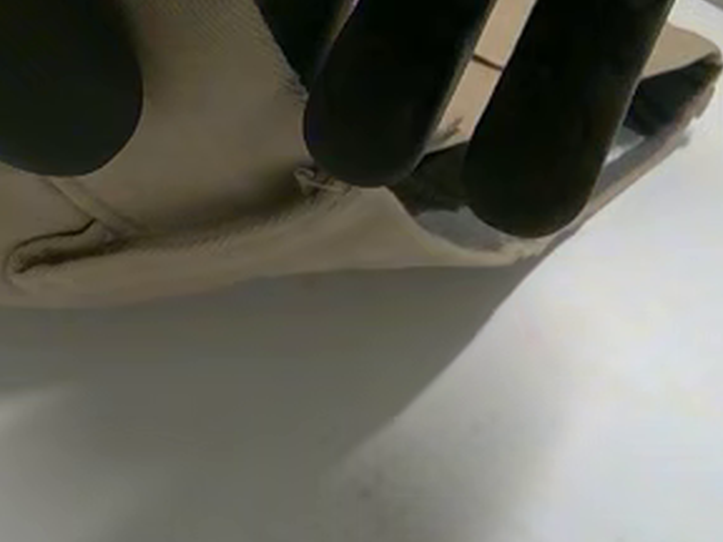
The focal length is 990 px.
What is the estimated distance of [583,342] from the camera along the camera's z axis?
269mm

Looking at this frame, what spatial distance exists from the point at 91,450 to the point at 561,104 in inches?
4.16

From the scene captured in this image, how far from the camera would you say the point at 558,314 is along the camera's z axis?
0.275 m

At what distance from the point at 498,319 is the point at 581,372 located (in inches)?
0.93

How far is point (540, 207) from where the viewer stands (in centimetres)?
12.0

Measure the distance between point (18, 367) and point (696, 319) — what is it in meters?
0.200

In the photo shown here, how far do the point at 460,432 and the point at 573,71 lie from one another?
0.388 ft

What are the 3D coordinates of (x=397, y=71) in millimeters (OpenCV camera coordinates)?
(4, -24, 121)

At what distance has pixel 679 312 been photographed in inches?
11.92

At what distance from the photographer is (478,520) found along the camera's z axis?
0.671 feet

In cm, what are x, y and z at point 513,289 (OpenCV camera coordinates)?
(4.0, 0.5, 27.5)

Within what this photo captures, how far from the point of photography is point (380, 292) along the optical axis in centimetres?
24.9

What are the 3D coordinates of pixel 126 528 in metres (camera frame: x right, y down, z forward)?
(-0.040, 0.044, 0.168)

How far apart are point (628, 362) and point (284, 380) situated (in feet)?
0.340

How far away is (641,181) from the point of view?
364 mm

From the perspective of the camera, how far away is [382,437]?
21.1 centimetres

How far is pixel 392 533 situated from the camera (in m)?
0.193

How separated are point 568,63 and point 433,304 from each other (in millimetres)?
139
